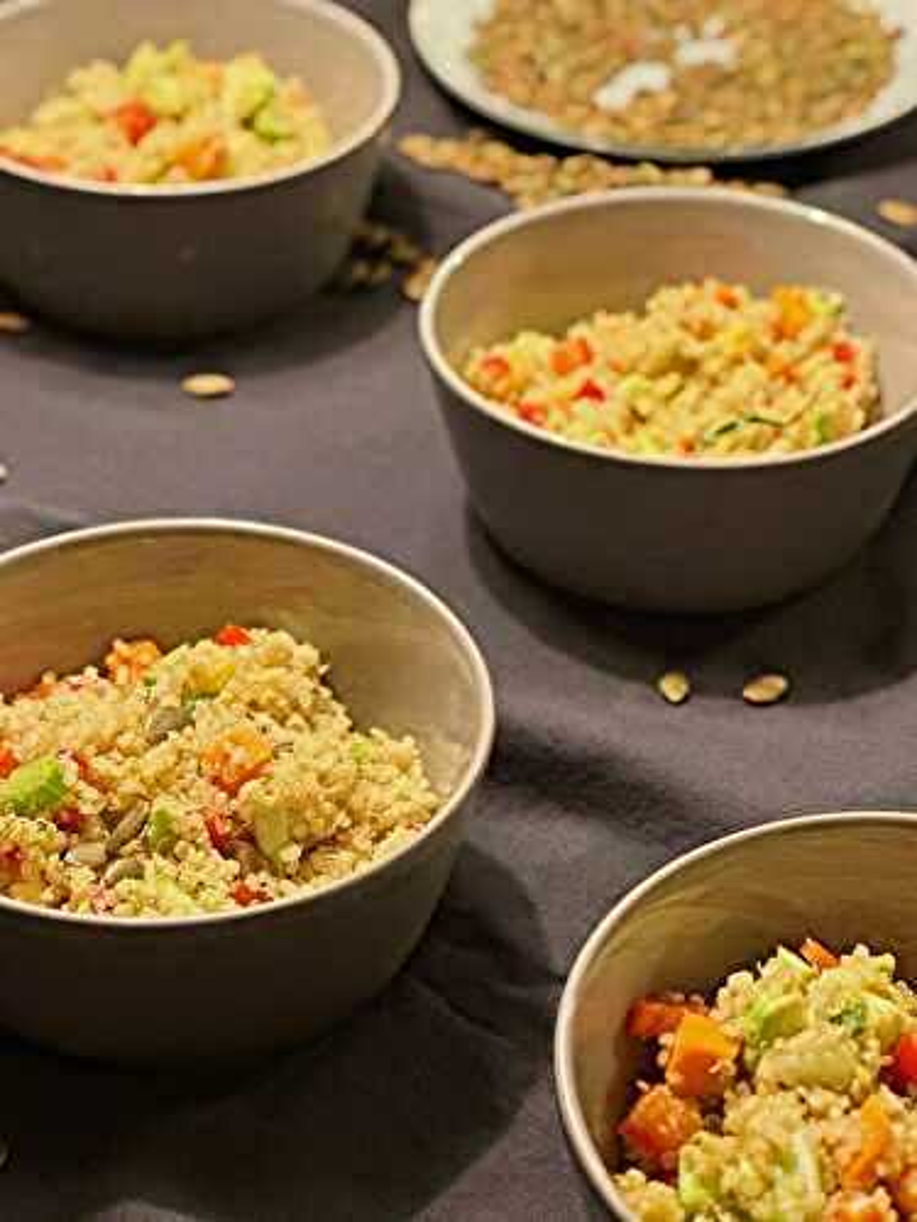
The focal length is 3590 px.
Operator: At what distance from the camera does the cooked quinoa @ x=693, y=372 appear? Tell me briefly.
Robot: Estimated at 101.2 centimetres.
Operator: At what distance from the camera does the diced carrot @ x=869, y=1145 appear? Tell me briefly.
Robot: Estimated at 78.5 centimetres.
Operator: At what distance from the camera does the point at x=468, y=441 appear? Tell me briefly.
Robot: Estimated at 97.8 centimetres.
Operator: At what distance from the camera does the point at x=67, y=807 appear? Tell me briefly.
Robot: Estimated at 86.1 centimetres.
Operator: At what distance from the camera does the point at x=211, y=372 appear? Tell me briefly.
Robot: Estimated at 108.4 centimetres.
